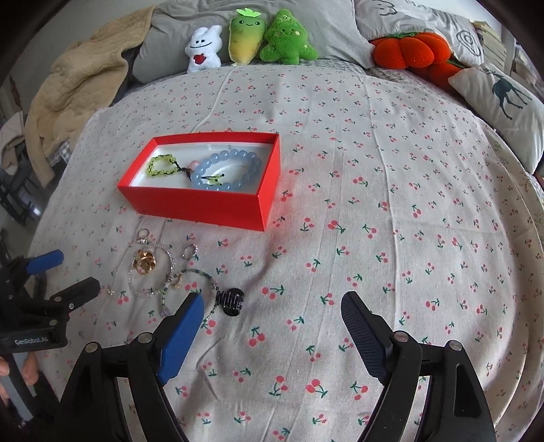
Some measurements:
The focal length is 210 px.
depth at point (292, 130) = 11.0 in.
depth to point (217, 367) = 5.8 in.
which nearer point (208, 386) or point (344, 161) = Point (208, 386).
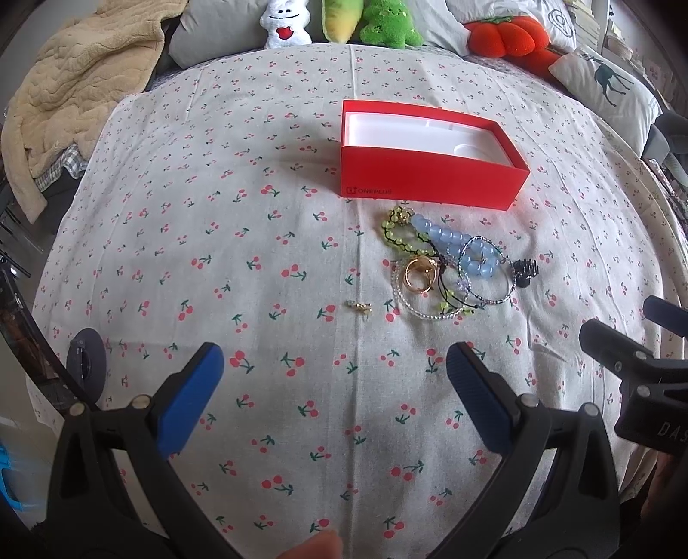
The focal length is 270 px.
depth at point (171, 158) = 11.4 in.
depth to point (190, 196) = 9.5 in.
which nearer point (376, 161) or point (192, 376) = Point (192, 376).
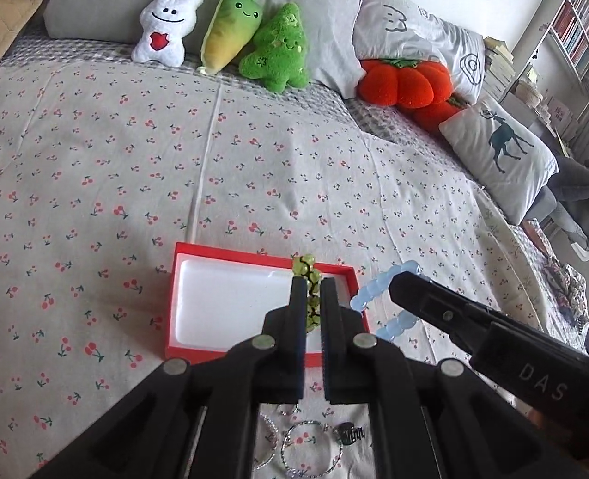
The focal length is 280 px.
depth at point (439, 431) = 2.1 in.
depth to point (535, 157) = 24.8 in.
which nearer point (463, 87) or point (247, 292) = Point (247, 292).
